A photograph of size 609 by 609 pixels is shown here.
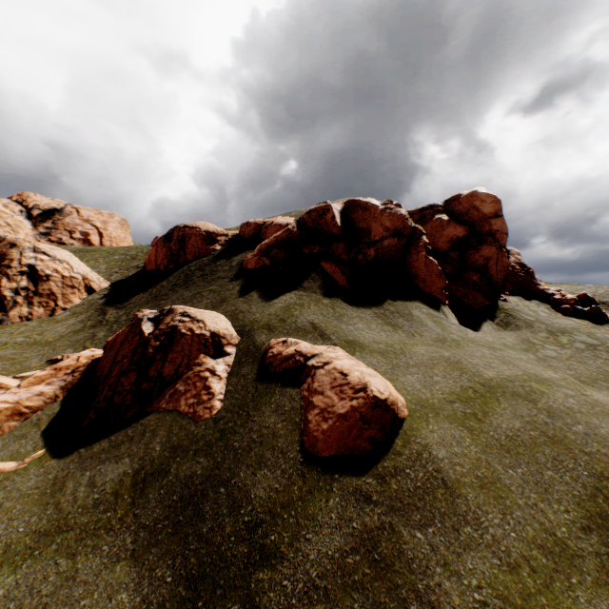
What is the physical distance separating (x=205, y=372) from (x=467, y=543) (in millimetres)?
8141

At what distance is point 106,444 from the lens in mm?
9078

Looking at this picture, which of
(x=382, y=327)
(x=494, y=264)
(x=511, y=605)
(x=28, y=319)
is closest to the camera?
(x=511, y=605)

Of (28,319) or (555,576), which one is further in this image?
(28,319)

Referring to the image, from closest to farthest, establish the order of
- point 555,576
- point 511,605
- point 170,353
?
point 511,605 → point 555,576 → point 170,353

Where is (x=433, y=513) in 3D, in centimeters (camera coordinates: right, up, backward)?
(256, -414, -604)

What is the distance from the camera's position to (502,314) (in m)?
19.3

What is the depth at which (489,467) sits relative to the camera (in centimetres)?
702

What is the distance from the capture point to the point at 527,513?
20.7 ft

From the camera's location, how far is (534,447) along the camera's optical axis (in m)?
7.75

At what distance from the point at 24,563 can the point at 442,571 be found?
8.56m

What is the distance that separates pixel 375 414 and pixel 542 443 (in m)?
4.58

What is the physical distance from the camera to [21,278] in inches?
732

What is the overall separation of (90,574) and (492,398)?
1082 centimetres

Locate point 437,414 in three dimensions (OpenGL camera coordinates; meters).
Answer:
(3.55, -2.94, -8.14)

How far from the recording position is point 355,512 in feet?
19.9

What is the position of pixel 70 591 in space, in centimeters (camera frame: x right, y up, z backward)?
(-460, -565, -600)

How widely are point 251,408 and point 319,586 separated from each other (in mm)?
4400

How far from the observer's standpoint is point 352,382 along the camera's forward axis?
8.16m

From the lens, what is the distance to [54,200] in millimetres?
48844

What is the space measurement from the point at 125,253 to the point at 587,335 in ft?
133

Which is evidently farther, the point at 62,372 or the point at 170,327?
the point at 62,372

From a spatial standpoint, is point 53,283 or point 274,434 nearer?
point 274,434
